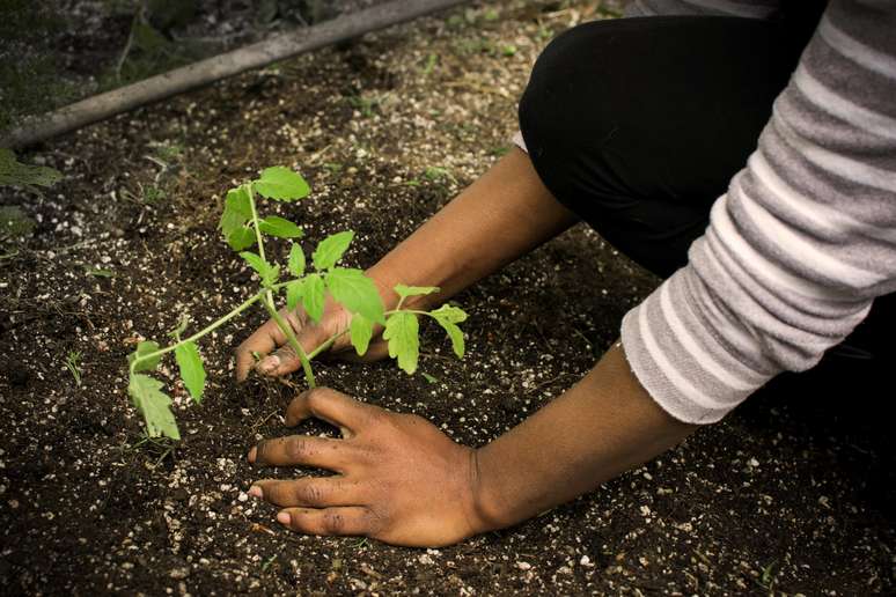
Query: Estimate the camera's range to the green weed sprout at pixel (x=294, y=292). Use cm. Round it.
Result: About 104 cm.
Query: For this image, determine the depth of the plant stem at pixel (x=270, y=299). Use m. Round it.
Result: That's 1.14 m.
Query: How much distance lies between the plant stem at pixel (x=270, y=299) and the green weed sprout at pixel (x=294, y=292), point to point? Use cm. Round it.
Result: I'd say 10 cm.
